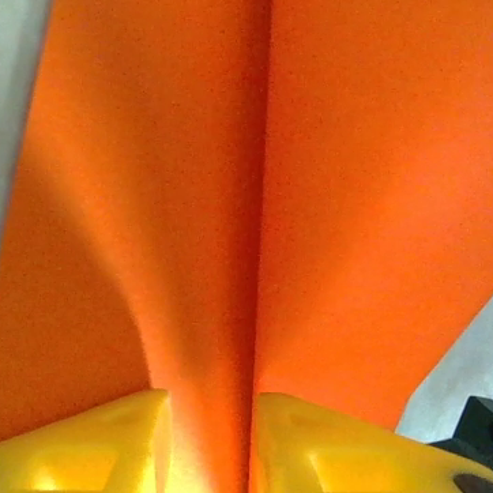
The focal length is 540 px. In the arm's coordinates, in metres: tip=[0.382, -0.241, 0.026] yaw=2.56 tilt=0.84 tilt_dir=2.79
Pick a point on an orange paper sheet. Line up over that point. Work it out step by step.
Orange paper sheet: at (263, 191)
Spot straight below the gripper: (193, 405)
Error right in the picture ≈ 0.019 m
Error up in the picture ≈ 0.036 m
Picture right, in the arm's axes = (cos(yaw), sin(yaw)) = (cos(2.56), sin(2.56)) = (-0.836, 0.549)
Picture up, in the arm's axes = (-sin(yaw), cos(yaw)) = (-0.549, -0.836)
Move = error right × picture right + error up × picture up = 0.019 × (-0.836, 0.549) + 0.036 × (-0.549, -0.836) = (-0.036, -0.020) m
Target = tip + move = (0.382, -0.241) + (-0.036, -0.020) = (0.346, -0.261) m
Distance to move = √((-0.036)² + (-0.020)²) = 0.041 m
Lined up already (within 0.02 m)? 0.041 ≥ 0.02, so no
